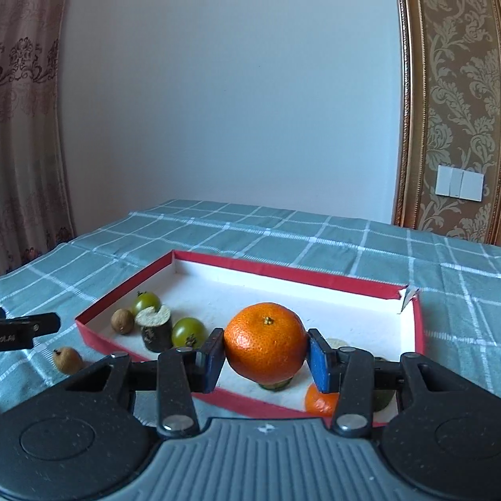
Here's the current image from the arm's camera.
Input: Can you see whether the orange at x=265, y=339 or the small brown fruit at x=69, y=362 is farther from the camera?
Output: The small brown fruit is deeper.
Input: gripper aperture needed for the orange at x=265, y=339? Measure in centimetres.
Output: Around 3.4 cm across.
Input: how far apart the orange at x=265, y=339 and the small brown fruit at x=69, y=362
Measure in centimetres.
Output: That's roughly 21.7 cm.
